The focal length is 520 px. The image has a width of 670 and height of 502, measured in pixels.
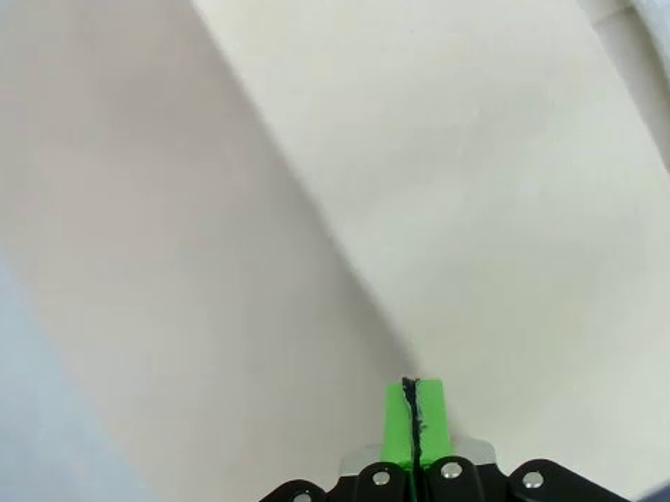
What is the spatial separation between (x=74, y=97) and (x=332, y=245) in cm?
23.8

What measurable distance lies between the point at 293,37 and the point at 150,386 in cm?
34.4

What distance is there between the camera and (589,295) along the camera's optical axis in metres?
0.17

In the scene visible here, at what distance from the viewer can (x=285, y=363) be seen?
36.3 cm

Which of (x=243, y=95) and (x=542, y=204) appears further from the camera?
(x=243, y=95)

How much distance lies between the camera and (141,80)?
0.34m

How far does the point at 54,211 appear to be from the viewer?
393 mm

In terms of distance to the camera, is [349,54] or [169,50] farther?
[169,50]

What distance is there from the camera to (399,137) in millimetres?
162

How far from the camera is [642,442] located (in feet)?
0.58

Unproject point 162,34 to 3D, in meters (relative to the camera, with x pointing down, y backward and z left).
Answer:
(-0.150, -0.324, 0.122)

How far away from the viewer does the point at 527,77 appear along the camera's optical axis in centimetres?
16.5

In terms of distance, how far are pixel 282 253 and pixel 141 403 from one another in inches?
8.04

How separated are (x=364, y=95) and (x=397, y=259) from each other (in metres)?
0.05

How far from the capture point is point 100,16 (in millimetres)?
335

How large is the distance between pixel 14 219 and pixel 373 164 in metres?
0.40

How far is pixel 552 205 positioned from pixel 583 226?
0.01 metres

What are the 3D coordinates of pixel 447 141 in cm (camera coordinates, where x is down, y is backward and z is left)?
(-3.6, -16.3, -3.6)

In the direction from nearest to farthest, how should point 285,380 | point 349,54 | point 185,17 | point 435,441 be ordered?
1. point 435,441
2. point 349,54
3. point 185,17
4. point 285,380

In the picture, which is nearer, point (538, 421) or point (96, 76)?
point (538, 421)

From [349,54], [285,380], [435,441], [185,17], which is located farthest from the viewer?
[285,380]

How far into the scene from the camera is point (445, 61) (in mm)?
161

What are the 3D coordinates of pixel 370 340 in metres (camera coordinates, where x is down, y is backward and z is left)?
(0.060, -0.339, -0.023)
